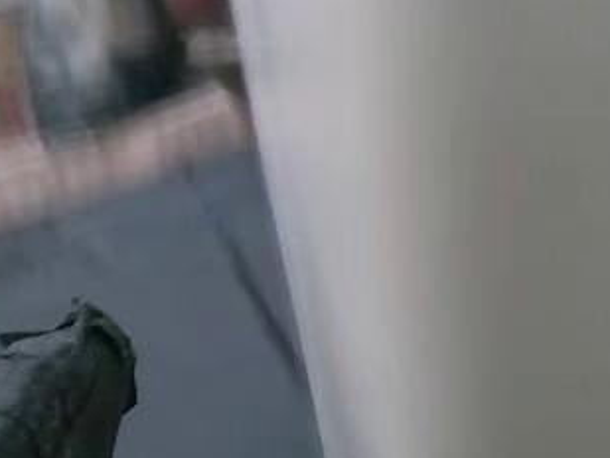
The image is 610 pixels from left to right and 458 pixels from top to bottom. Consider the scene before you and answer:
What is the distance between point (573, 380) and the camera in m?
0.066

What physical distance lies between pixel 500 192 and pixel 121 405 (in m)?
0.057

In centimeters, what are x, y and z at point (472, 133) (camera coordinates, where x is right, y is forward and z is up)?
(1.9, 9.0, 1.1)

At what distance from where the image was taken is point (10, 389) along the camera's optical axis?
7.8 centimetres

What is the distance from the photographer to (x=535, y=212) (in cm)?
6.8

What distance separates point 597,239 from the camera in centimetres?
6.4

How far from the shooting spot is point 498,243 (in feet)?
0.232

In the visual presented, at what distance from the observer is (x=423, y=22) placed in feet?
0.295

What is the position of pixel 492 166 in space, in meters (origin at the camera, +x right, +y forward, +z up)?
(0.017, 0.070, 0.005)

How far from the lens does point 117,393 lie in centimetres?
10.0

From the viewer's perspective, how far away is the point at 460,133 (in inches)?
3.60

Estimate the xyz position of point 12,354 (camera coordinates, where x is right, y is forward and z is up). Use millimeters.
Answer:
(-33, 91, -14)

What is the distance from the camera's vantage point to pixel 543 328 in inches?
2.61
